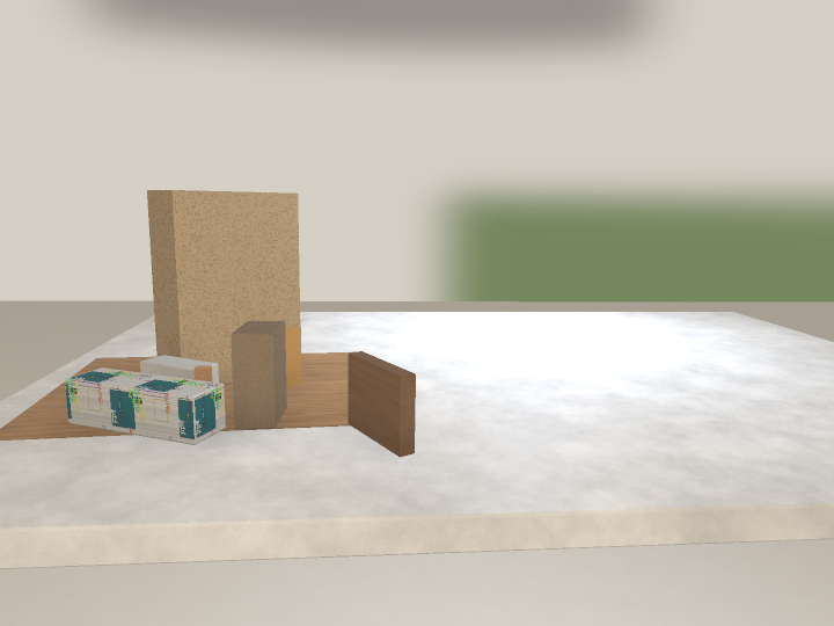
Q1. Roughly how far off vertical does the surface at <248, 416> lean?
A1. 0 deg

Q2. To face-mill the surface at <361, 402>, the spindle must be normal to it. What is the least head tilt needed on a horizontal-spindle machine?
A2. 0 deg

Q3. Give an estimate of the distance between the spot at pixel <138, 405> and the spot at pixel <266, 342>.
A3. 124 millimetres

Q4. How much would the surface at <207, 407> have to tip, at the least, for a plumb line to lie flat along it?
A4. 0 deg

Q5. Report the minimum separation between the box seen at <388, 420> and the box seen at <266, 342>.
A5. 66 millimetres

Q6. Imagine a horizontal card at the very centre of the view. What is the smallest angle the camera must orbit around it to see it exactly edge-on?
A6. 10 deg

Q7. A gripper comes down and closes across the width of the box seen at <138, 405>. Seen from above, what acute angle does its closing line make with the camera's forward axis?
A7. 19 deg

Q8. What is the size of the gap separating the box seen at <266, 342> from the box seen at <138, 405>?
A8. 8 millimetres

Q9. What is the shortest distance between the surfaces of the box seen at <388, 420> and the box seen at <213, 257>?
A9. 195 millimetres

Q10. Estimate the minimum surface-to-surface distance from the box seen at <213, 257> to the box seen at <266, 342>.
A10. 88 millimetres

